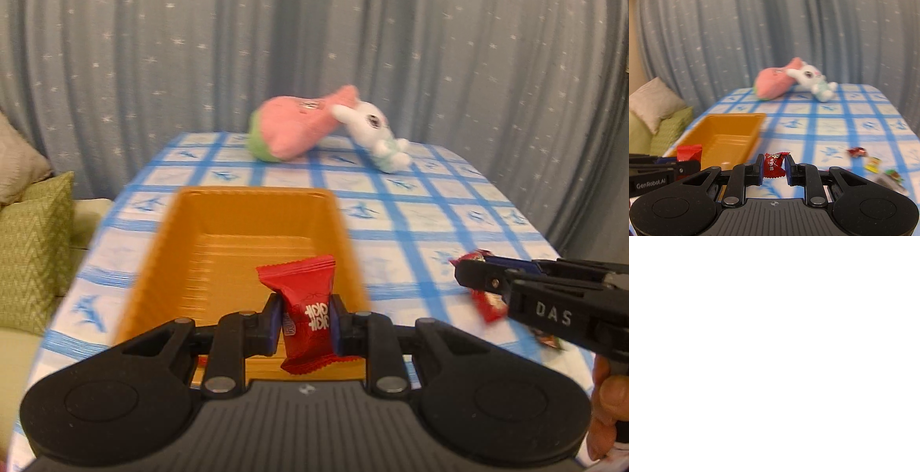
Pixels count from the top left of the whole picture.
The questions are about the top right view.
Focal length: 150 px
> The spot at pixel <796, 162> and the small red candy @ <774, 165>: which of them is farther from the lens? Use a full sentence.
Looking at the spot at pixel <796, 162> and the small red candy @ <774, 165>, the one further back is the spot at pixel <796, 162>.
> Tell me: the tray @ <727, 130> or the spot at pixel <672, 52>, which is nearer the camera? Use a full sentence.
Of the tray @ <727, 130> and the spot at pixel <672, 52>, the lower depth value goes to the tray @ <727, 130>.
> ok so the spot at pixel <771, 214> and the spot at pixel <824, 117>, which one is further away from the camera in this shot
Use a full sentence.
Ranking the spot at pixel <771, 214> and the spot at pixel <824, 117> by depth, the farther comes out as the spot at pixel <824, 117>.
